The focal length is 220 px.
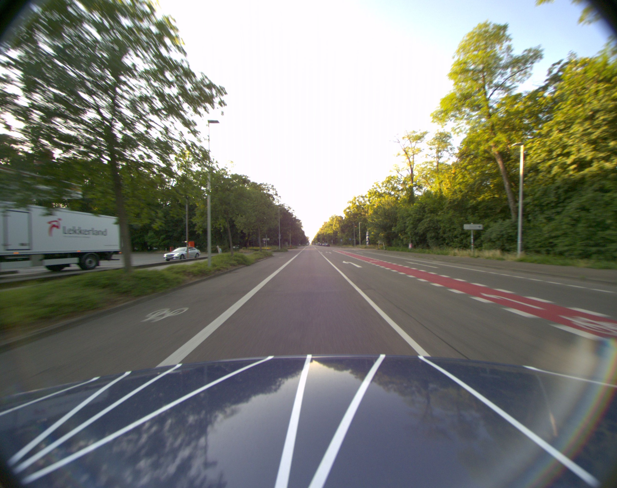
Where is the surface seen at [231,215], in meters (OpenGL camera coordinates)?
(-5.62, 2.24, -15.59)

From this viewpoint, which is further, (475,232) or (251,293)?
(475,232)

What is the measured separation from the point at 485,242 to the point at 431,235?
760 cm

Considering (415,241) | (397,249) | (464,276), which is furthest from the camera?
(397,249)

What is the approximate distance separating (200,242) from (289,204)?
19.9m

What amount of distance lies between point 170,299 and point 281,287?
367 cm

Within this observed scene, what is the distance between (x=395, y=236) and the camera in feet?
141

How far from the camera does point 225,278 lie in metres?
11.4

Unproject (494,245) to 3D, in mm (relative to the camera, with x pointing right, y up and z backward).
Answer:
(16647, 94, -19491)

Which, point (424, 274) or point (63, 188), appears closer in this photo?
point (63, 188)

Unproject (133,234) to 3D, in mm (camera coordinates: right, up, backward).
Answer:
(-44675, 2934, -55053)

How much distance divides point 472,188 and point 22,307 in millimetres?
31166

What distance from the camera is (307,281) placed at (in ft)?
30.6

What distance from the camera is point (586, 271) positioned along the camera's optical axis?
36.8ft

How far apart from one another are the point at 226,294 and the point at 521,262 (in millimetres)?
19305

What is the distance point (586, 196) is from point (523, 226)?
5.58 metres

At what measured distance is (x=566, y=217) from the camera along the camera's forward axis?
14.2 m

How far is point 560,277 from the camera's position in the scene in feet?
32.4

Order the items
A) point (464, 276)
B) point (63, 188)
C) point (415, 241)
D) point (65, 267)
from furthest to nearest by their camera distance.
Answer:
1. point (415, 241)
2. point (65, 267)
3. point (464, 276)
4. point (63, 188)

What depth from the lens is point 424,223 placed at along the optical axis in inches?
1091

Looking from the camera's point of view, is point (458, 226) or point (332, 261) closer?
point (332, 261)

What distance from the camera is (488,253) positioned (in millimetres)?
18634

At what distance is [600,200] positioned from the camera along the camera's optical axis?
1179 centimetres
